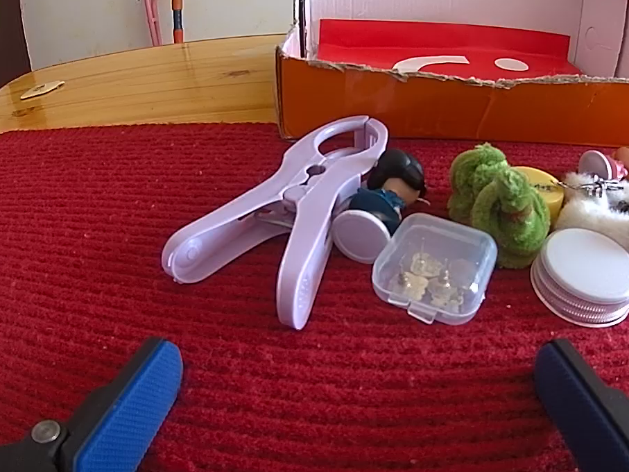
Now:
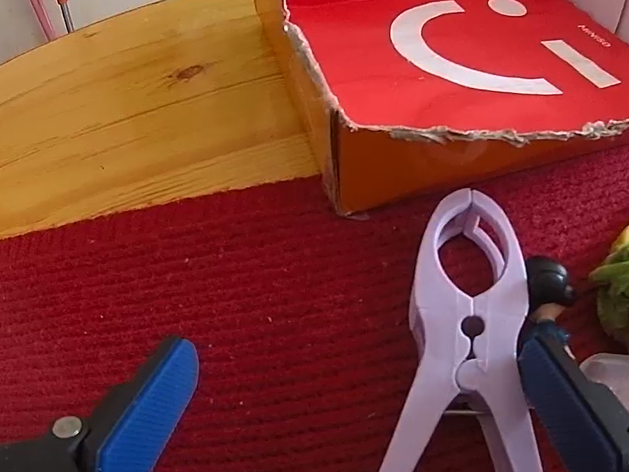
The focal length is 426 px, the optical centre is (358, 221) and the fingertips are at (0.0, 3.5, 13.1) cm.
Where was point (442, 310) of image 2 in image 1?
[299, 159]
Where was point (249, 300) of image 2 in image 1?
[196, 165]
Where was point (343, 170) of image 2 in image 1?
[284, 99]
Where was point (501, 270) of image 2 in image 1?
[359, 150]
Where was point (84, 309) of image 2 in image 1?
[96, 158]
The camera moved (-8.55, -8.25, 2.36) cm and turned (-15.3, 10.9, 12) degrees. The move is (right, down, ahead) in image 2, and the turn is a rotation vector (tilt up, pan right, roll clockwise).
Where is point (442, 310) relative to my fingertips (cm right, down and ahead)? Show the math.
Same point in image 1: (299, 159)
Lens distortion: small
With the camera's turn undone = (299, 159) rotated by (15.3, -10.9, -12) degrees = (179, 54)
Disparity in x = 179 - 442 = -263 px
Pixels from centre = 179 - 358 = -179 px
Depth = (focal length · move right - pixels from centre · move ahead) / disparity = (426 · (-8.55) - (-179) · 2.36) / (-263) = (-3642.3 - (-422.44)) / (-263) = -3219.86 / (-263) = 12.2 cm
Right of the camera = (x - centre x) · depth / focal length = (442 - 358) · 12.2 / 426 = 2.4 cm
Down from the camera = (y - centre y) · depth / focal length = (310 - 221) · 12.2 / 426 = 2.5 cm
Offset = (right, down, depth) - fingertips = (2.4, 2.5, 12.2) - (0.0, 3.5, 13.1) = (2.4, -1.0, -0.9) cm
Would the fingertips close on that exact spot? maybe
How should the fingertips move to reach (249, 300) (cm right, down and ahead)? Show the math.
Same point in image 1: (196, 165)
Lens distortion: small
With the camera's turn undone = (196, 165) rotated by (15.3, -10.9, -12) degrees = (56, 82)
Disparity in y = 82 - 300 = -218 px
Pixels from centre = 82 - 221 = -139 px
Depth = (focal length · move down - pixels from centre · move ahead) / disparity = (426 · (-8.25) - (-139) · 2.36) / (-218) = (-3514.5 - (-328.04)) / (-218) = -3186.46 / (-218) = 14.6 cm
Right of the camera ≈ -3.9 cm
Down from the camera ≈ 2.8 cm
Offset = (right, down, depth) - fingertips = (-3.9, 2.8, 14.6) - (0.0, 3.5, 13.1) = (-3.9, -0.7, 1.5) cm
Would the fingertips close on that exact spot? no
